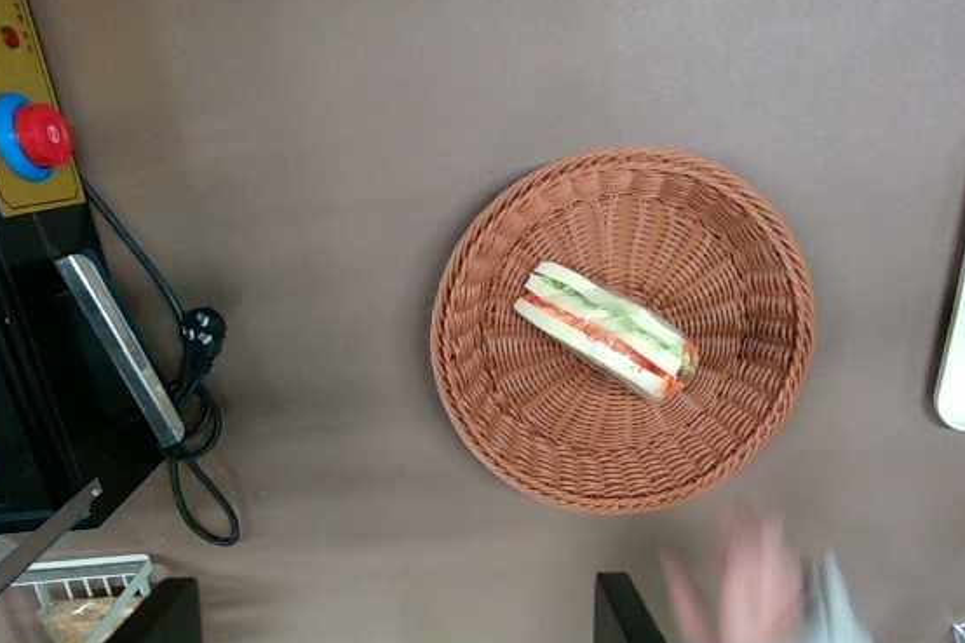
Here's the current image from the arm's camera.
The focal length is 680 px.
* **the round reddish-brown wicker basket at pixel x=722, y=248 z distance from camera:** 0.538 meters
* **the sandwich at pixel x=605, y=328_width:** 0.051 meters
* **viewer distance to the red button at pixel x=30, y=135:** 0.453 meters
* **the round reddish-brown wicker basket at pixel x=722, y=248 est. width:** 0.293 meters
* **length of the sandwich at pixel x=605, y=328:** 0.143 meters
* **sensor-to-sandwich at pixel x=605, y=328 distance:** 0.481 meters
